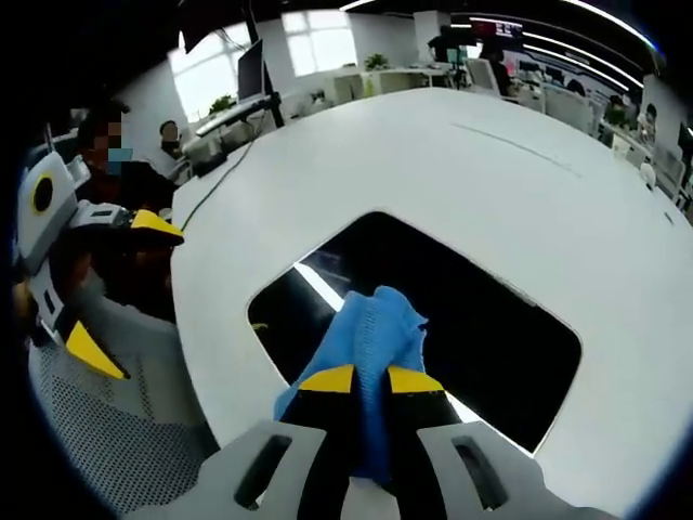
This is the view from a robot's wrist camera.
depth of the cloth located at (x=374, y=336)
That's 4.5 inches.
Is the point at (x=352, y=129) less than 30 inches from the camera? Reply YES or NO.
YES
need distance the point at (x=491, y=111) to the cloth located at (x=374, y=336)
That's roughly 29.9 inches.
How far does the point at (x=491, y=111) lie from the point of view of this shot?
19.8 inches from the camera.
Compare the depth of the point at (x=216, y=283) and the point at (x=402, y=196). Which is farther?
That would be the point at (x=402, y=196).
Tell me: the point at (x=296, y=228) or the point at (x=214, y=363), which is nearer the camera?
The point at (x=214, y=363) is closer to the camera.
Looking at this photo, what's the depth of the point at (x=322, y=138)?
Approximately 16.8 inches.
